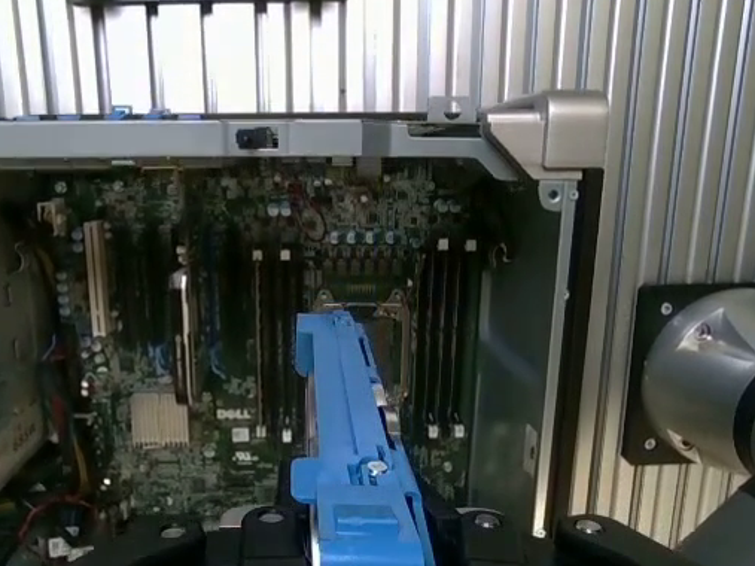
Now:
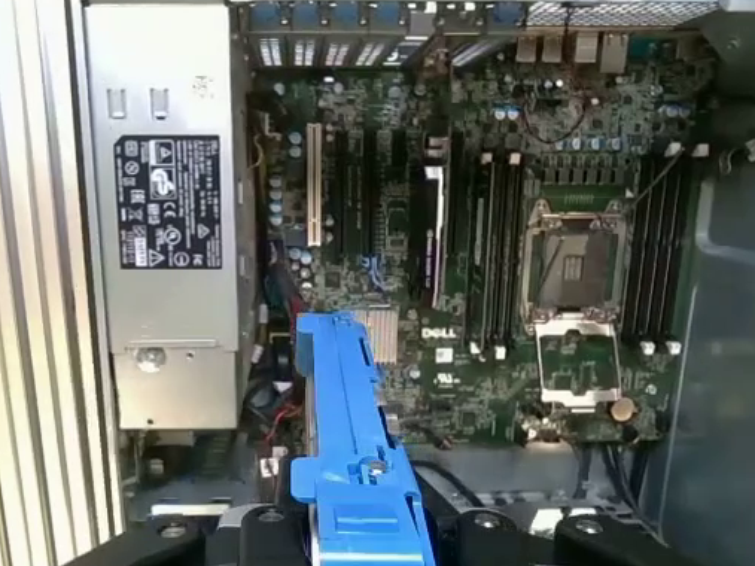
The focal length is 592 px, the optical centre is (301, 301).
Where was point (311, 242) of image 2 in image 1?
[96, 332]
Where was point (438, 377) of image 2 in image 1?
[236, 455]
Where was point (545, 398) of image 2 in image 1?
hidden
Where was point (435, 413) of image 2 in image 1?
[236, 488]
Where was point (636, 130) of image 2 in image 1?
[413, 223]
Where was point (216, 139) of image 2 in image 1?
out of view
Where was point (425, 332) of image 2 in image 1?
[219, 413]
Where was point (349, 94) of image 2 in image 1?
[129, 191]
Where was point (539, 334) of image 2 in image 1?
hidden
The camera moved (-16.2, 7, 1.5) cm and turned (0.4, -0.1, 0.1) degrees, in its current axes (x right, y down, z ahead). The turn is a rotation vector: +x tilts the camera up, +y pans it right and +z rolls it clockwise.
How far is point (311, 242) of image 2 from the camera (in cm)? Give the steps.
Match in image 1: (96, 332)
Lens distortion: small
Without the rotation = (96, 332) rotated by (-0.4, 0.1, -0.1) degrees = (97, 336)
Parallax in x = 97 - 311 = -214 px
Pixels from centre = 97 - 301 = -204 px
Depth = (focal length · move right - pixels from centre · move ahead) / parallax = (592 · (-16.2) - (-204) · 1.5) / (-214) = (-9590.4 - (-306)) / (-214) = -9284.4 / (-214) = 43.4 cm
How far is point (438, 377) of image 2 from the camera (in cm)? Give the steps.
Match in image 1: (236, 455)
Lens distortion: small
Without the rotation = (236, 455) rotated by (-0.4, 0.1, -0.1) degrees = (237, 460)
Parallax in x = 237 - 438 = -201 px
Pixels from centre = 237 - 301 = -64 px
Depth = (focal length · move right - pixels from centre · move ahead) / parallax = (592 · (-16.2) - (-64) · 1.5) / (-201) = (-9590.4 - (-96)) / (-201) = -9494.4 / (-201) = 47.2 cm
